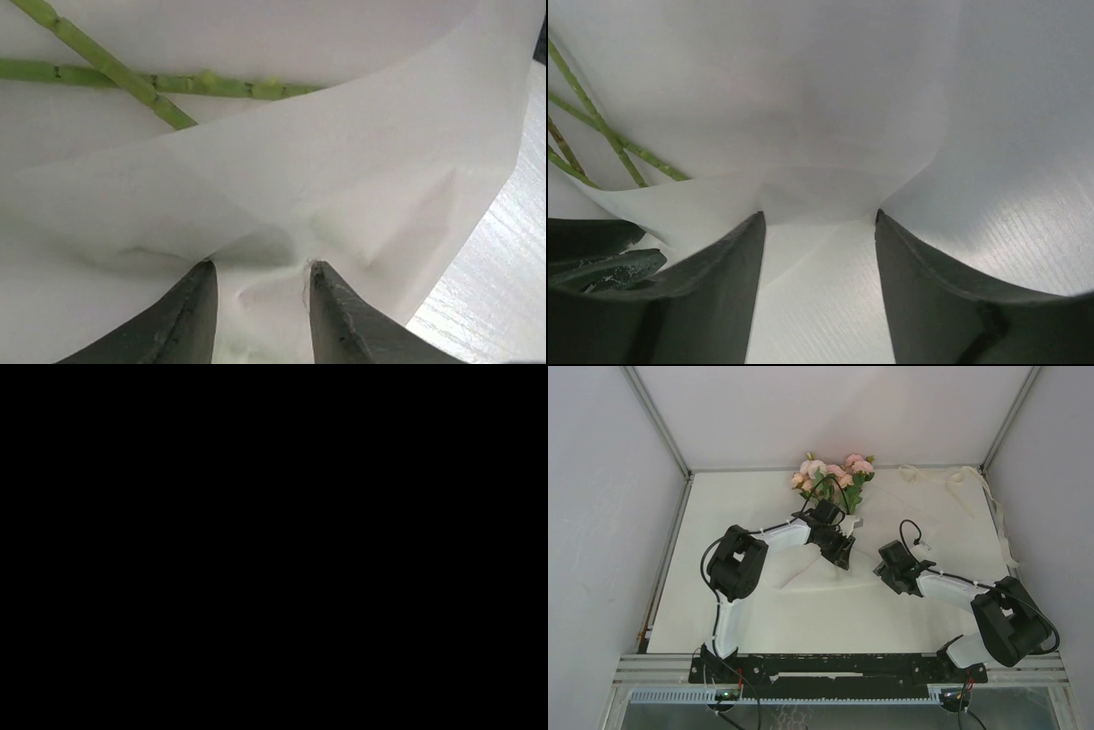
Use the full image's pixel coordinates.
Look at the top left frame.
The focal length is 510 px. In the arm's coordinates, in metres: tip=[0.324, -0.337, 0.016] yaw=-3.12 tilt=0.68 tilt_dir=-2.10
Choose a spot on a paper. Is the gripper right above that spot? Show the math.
Paper: at (331, 160)
Spot straight below the gripper: (254, 265)
Error right in the image ≈ 0.024 m
Error up in the image ≈ 0.029 m
Image right, in the arm's axes = (cos(yaw), sin(yaw)) = (cos(-3.12), sin(-3.12)) = (-1.000, -0.022)
Image up, in the arm's axes = (-sin(yaw), cos(yaw)) = (0.022, -1.000)
Move = error right × image right + error up × image up = 0.024 × (-1.000, -0.022) + 0.029 × (0.022, -1.000) = (-0.023, -0.030) m
Goal = tip + move = (0.324, -0.337) + (-0.023, -0.030) = (0.301, -0.367) m
Length of the move = √((-0.023)² + (-0.030)²) = 0.038 m
Lined up (within 0.02 m)? 0.038 ≥ 0.02, so no
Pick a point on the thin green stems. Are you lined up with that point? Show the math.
Thin green stems: at (55, 69)
Spot straight below the gripper: (254, 265)
Error right in the image ≈ -0.048 m
Error up in the image ≈ 0.057 m
Image right, in the arm's axes = (cos(yaw), sin(yaw)) = (cos(-3.12), sin(-3.12)) = (-1.000, -0.022)
Image up, in the arm's axes = (-sin(yaw), cos(yaw)) = (0.022, -1.000)
Move = error right × image right + error up × image up = -0.048 × (-1.000, -0.022) + 0.057 × (0.022, -1.000) = (0.049, -0.056) m
Goal = tip + move = (0.324, -0.337) + (0.049, -0.056) = (0.373, -0.393) m
Length of the move = √(0.049² + (-0.056)²) = 0.074 m
Lined up (within 0.02 m)? 0.074 ≥ 0.02, so no
